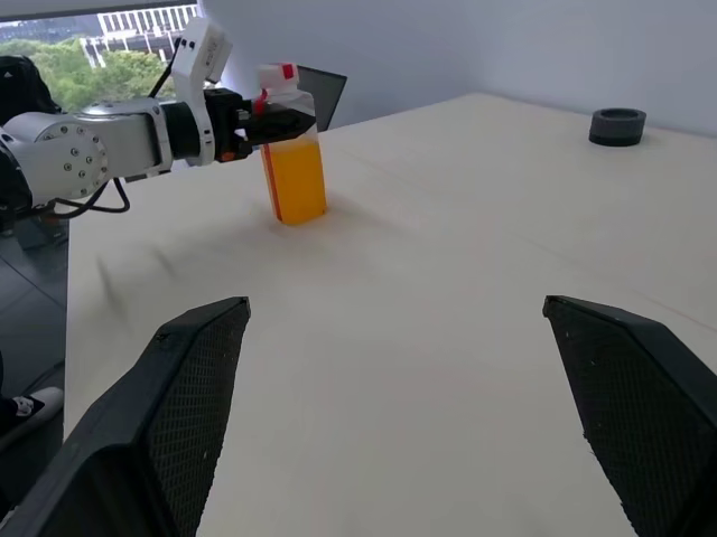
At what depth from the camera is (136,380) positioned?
6.5cm

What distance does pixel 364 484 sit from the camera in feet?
0.704

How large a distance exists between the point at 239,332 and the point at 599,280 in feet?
1.017

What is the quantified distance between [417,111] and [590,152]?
1.045ft

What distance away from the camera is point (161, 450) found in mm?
61

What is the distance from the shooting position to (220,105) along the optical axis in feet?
1.228

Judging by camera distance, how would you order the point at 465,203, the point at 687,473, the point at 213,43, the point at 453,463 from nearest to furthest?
the point at 687,473, the point at 453,463, the point at 213,43, the point at 465,203

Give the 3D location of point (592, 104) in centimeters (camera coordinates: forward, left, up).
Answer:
(63.3, -34.7, 23.6)

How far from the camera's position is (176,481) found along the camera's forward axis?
64 millimetres

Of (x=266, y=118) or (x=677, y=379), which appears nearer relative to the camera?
(x=677, y=379)

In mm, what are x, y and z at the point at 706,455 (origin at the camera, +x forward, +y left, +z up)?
(58, -47, -25)

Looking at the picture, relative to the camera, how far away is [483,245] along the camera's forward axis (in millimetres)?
385

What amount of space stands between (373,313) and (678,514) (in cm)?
26.4

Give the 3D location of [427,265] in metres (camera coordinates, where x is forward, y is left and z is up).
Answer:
(0.368, -0.063, 0.002)

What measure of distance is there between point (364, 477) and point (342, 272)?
18.6cm

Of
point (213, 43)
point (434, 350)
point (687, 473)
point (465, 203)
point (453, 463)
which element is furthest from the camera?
point (465, 203)

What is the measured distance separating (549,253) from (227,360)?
0.335 meters

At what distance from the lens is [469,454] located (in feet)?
0.727

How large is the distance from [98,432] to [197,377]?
0.017 meters

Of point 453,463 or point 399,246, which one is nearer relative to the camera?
point 453,463

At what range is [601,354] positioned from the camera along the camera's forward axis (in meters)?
0.080

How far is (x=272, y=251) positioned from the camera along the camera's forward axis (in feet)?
1.363

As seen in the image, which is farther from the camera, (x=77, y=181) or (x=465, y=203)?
(x=465, y=203)
